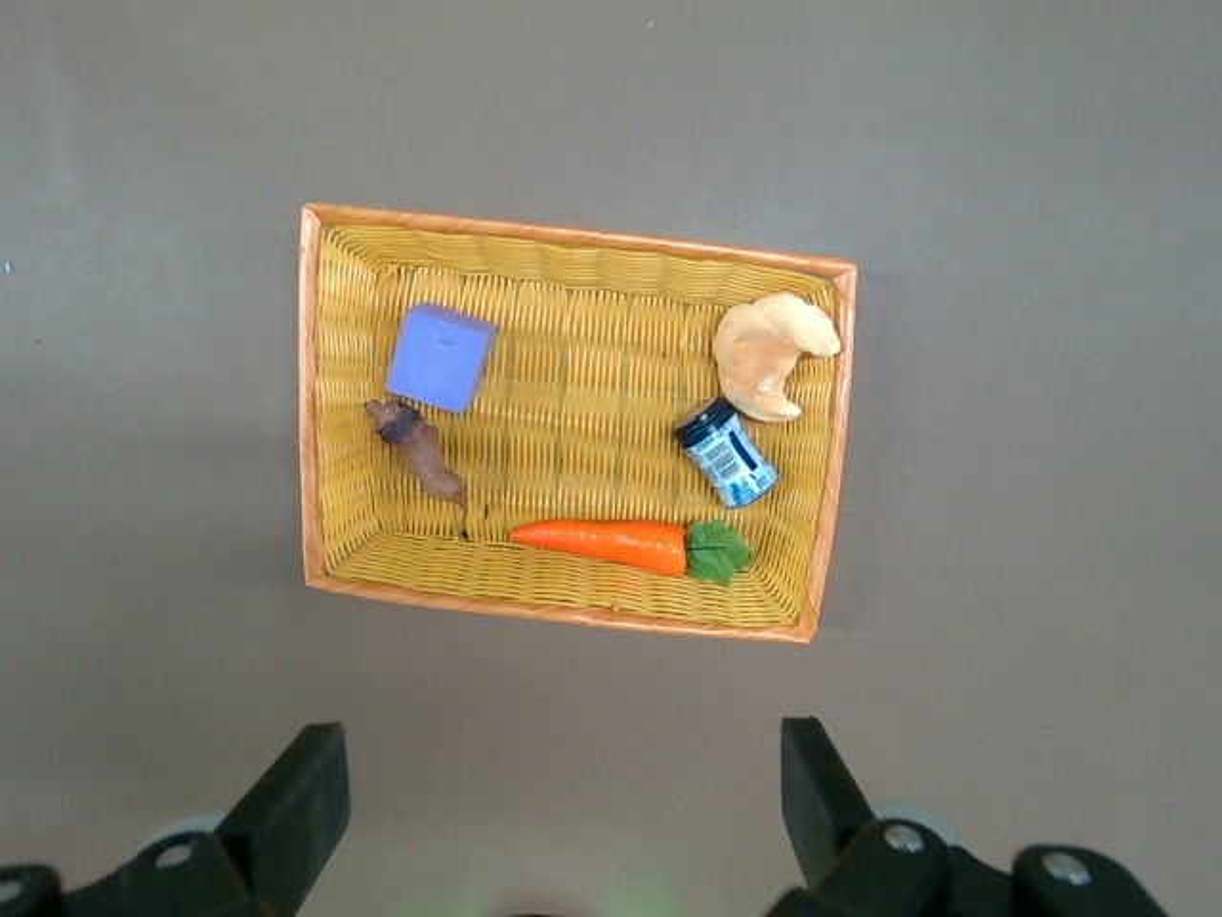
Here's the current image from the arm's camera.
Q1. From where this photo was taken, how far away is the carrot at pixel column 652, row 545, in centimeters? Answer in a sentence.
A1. From the viewpoint of this photo, the carrot at pixel column 652, row 545 is 56.6 cm away.

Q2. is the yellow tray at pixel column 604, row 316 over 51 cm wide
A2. no

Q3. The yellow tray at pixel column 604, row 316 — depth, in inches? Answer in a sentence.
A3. From where the picture was taken, the yellow tray at pixel column 604, row 316 is about 22.5 in away.

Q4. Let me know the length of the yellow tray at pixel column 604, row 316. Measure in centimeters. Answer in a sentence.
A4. In the real world, the longest dimension of the yellow tray at pixel column 604, row 316 is about 39.2 cm.

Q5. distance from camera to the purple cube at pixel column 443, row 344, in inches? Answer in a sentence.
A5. The estimated depth of the purple cube at pixel column 443, row 344 from the camera is 20.3 in.

